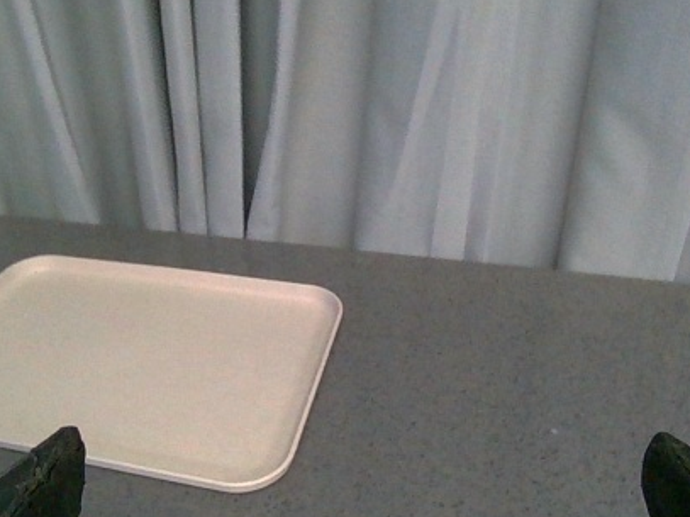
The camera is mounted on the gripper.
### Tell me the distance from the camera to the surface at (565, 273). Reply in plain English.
Somewhere near 25 inches.

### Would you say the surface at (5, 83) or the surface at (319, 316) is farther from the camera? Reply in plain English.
That would be the surface at (5, 83).

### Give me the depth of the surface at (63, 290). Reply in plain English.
Maybe 23 inches.

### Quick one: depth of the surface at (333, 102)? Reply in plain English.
Somewhere near 24 inches.

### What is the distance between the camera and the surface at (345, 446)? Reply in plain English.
Its depth is about 17 inches.

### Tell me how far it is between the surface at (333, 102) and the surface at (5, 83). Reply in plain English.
Roughly 13 inches.

